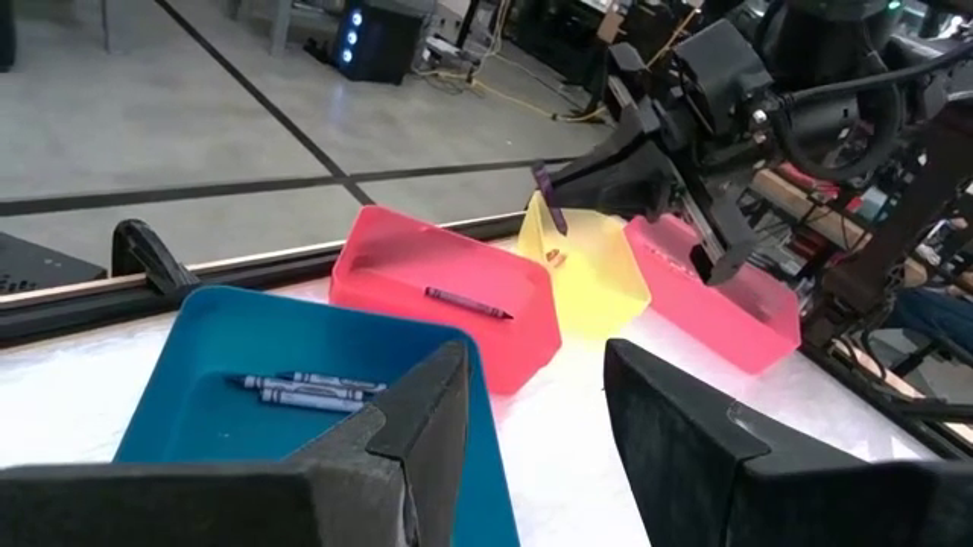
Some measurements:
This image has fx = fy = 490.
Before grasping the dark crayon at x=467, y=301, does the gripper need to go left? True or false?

true

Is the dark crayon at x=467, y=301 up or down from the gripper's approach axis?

down

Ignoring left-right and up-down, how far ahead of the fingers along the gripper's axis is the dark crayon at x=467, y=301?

~0.348m

